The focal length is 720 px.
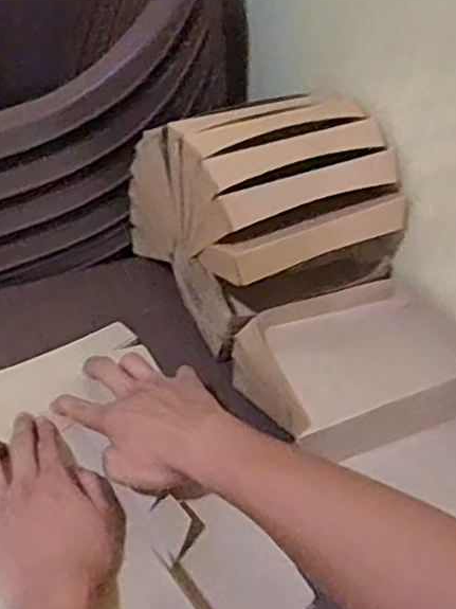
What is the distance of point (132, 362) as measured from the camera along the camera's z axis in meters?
0.608

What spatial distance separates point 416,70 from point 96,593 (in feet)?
1.660

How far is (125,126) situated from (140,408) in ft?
1.117

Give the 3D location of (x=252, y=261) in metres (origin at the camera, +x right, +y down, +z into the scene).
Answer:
(0.019, -0.036, 0.613)

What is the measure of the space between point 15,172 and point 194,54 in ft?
0.736

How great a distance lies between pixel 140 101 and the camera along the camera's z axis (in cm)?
75.0

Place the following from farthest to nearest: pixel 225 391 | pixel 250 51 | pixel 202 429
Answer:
pixel 250 51 > pixel 225 391 > pixel 202 429

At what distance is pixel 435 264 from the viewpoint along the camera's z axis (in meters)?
0.677

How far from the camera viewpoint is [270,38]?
2.724ft

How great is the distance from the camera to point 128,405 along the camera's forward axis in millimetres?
560

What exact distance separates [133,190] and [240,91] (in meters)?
0.209

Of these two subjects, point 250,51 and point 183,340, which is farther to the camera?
point 250,51

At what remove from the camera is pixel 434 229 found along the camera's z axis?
67.1cm

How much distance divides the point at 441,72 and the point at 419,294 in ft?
0.645

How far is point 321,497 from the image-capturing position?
430 millimetres

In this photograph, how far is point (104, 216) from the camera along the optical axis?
2.608ft

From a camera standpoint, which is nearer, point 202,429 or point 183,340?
point 202,429

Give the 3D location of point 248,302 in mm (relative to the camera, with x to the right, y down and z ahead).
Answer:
(18, -1, 704)

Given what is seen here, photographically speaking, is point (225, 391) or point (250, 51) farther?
point (250, 51)

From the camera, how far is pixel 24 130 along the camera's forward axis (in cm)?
74.4

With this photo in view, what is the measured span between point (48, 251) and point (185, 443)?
1.213ft

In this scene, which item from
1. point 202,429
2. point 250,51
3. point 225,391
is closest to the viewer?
point 202,429

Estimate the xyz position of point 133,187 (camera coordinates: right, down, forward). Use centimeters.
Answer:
(-10.3, -12.5, 77.5)
